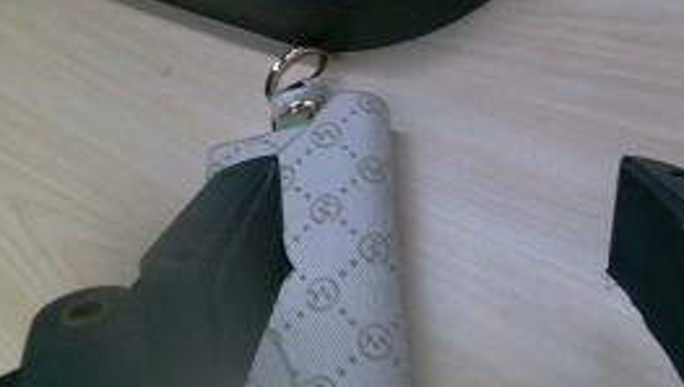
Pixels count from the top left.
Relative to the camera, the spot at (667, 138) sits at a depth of 0.154 m.
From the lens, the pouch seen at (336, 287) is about 0.147 m away.
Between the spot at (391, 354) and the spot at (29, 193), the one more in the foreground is the spot at (391, 354).
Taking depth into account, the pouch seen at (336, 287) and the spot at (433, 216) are 0.043 m apart.
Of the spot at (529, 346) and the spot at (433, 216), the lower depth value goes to the spot at (529, 346).
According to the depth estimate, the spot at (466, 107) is 0.185 m from the camera.
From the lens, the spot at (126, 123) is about 0.246 m away.
